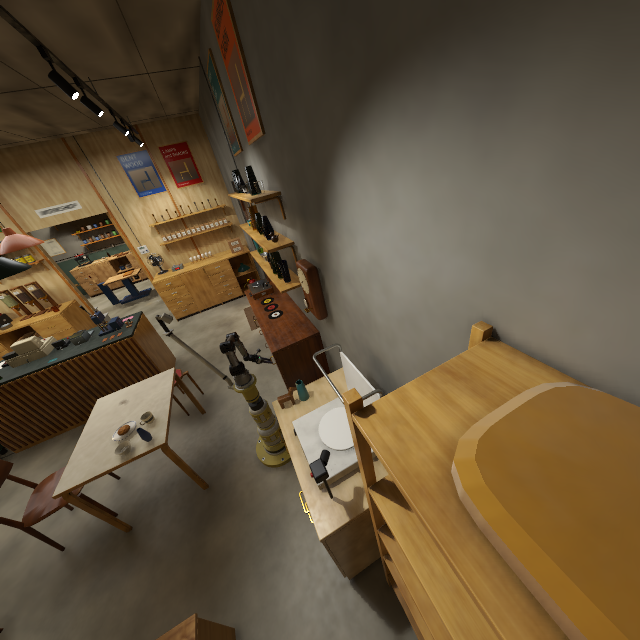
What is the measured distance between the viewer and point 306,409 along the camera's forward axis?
160.9 cm

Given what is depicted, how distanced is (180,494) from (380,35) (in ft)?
9.813

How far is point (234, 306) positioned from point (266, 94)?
409.1cm

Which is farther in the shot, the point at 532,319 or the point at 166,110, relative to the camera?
the point at 166,110

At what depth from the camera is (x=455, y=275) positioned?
0.623 metres

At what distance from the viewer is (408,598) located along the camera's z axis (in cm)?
96.3

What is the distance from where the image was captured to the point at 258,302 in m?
3.066

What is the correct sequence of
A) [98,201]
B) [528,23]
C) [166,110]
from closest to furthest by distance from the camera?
[528,23]
[166,110]
[98,201]

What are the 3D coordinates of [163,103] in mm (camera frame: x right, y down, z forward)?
(-2124, -2938, 3302)

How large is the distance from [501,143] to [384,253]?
455 mm

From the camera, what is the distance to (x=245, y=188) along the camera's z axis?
7.211 feet

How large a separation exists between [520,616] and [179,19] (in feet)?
10.364

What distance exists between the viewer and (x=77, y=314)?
174.94 inches

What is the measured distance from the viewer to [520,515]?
0.901 ft

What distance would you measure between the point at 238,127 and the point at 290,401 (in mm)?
2268

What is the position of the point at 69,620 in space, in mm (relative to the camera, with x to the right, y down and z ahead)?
(-1647, 1975, 1600)

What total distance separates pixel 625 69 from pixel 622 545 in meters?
0.523

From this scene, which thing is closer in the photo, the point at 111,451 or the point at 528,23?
the point at 528,23

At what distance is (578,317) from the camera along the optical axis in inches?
16.60

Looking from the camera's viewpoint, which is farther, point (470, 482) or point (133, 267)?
point (133, 267)

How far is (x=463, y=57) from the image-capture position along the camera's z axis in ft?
1.395

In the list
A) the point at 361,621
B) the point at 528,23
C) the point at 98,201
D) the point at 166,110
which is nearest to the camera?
the point at 528,23

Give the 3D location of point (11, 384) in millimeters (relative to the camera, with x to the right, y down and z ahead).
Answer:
(-3270, 684, 2579)
